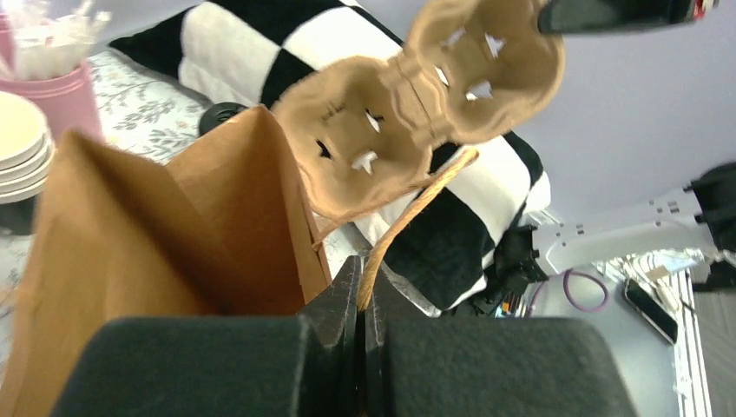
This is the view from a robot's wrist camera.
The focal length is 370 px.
### How far from the camera would you say the point at column 553, row 57 is?
~25.7 cm.

### Looking at this photo, what's the depth of the point at column 511, row 156?
~61.2 cm.

### The point at column 702, row 65 is further than the point at column 328, row 105 by how much?
~33.0 cm.

### How do the point at column 647, row 350 and the point at column 193, row 115 compare, which is closer to the camera?
The point at column 193, row 115.

### How far does the point at column 553, row 57 sit from the point at column 193, row 115?
~55.6 cm.

### Please report the distance between the lens and the point at column 15, row 175.
~34.0 cm.

